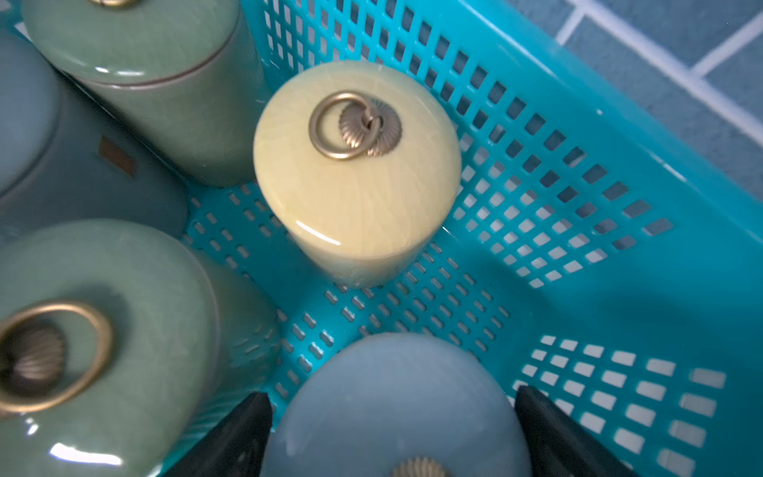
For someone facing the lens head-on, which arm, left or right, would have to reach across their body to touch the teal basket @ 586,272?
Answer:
Right
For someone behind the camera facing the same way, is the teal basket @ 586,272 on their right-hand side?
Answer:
Yes
